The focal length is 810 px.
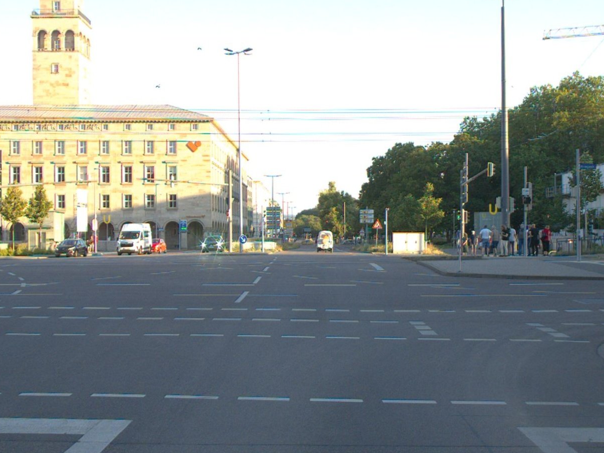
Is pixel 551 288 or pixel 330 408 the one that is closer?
pixel 330 408

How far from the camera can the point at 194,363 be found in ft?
31.8

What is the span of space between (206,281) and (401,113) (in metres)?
15.6

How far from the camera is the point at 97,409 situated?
7156mm

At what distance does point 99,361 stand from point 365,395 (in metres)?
3.59

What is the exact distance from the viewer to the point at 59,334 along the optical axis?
12.4 m

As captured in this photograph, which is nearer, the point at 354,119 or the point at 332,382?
the point at 332,382

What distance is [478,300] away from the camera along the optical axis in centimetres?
1816

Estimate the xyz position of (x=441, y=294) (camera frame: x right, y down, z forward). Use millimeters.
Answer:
(3398, 1582, 19562)

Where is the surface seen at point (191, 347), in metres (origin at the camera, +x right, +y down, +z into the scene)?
(-1.51, 1.57, 11.03)

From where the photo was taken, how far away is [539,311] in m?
16.0

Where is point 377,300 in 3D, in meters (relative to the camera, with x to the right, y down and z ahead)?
(1.71, 1.61, 18.21)

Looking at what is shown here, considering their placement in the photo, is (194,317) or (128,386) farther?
(194,317)

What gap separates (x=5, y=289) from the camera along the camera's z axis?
21.8 metres

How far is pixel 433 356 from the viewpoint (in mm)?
10600

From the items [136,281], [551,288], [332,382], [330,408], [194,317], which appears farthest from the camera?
[136,281]

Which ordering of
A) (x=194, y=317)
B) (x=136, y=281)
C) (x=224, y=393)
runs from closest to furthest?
(x=224, y=393)
(x=194, y=317)
(x=136, y=281)

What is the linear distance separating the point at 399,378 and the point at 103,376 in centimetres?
323

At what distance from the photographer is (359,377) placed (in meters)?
8.94

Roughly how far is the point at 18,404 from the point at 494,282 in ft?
57.7

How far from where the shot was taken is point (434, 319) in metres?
14.7

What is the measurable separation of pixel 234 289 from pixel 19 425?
48.5ft

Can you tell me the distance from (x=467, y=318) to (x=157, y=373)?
25.4ft
